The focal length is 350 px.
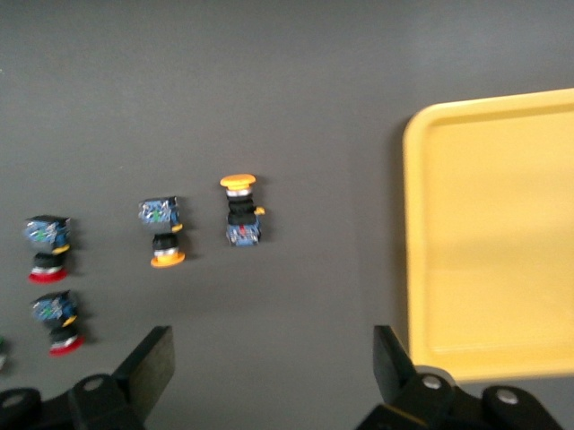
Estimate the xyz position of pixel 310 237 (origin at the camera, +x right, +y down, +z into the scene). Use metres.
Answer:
(0.026, 0.026, 0.422)

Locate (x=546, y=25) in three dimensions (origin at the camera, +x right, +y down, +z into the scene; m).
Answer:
(0.262, -0.195, 0.352)

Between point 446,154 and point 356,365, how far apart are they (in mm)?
294

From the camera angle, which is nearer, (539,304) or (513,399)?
(513,399)

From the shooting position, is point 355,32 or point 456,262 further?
point 456,262

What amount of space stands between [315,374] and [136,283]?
0.268 meters

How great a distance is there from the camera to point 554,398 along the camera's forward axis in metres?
0.466

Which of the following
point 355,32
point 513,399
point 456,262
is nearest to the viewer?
point 513,399

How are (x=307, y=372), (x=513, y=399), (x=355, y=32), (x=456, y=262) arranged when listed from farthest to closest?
(x=307, y=372)
(x=456, y=262)
(x=355, y=32)
(x=513, y=399)

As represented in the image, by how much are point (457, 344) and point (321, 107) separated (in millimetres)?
348

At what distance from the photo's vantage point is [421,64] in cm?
36.6

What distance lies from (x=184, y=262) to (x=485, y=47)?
42.0 centimetres

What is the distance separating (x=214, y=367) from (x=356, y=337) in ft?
0.653

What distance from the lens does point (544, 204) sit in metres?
0.396

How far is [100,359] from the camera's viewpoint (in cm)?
48.2

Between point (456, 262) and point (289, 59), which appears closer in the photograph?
point (289, 59)

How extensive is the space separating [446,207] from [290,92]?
221mm

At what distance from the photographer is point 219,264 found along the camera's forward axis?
0.438 meters

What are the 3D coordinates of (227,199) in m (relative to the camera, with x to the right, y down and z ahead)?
(-0.074, -0.020, 0.415)

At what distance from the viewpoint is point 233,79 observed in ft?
1.246

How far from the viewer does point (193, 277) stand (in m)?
0.444

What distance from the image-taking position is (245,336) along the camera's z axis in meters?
0.462

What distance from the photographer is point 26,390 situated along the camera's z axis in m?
0.103
